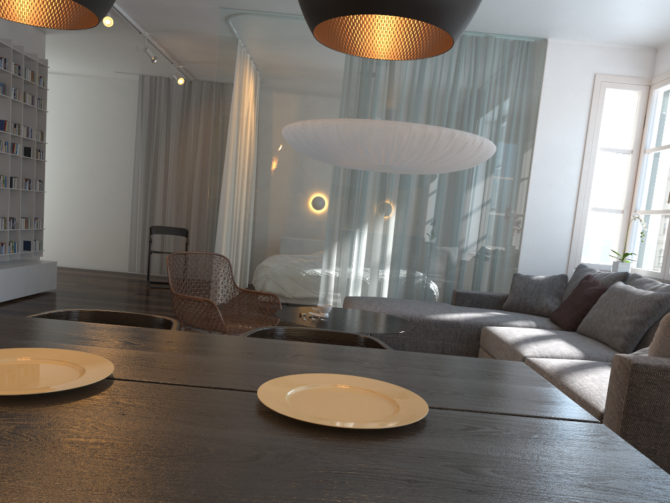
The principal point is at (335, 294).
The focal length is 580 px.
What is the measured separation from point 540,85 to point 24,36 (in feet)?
17.0

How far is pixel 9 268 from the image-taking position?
17.9 ft

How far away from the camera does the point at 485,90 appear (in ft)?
16.7

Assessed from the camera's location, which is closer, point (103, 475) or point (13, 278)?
point (103, 475)

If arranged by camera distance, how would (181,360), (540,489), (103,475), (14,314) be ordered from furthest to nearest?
(14,314) > (181,360) > (540,489) > (103,475)

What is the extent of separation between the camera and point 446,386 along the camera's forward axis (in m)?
1.42

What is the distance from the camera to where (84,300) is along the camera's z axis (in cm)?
601

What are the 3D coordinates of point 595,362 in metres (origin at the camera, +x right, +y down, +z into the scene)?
(1.39, 0.36, 3.09)

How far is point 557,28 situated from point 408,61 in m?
1.23

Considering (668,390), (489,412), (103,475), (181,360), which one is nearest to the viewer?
(103,475)

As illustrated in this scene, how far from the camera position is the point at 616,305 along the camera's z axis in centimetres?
367

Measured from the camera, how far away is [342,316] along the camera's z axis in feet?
11.7

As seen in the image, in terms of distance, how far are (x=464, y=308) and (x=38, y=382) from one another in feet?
12.8

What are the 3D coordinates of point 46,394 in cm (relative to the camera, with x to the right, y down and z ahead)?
(-55, 19, 111)

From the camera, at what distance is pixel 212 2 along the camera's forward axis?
4.91 meters

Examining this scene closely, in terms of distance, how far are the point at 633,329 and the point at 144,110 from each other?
6.91 m

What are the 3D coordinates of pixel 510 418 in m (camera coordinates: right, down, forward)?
(0.37, 0.26, 1.22)

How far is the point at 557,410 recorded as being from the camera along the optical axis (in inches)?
51.7

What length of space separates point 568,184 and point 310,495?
16.5 feet

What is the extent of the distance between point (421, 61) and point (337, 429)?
15.3 ft

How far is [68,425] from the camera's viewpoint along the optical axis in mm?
968

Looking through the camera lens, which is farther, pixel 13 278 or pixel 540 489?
pixel 13 278
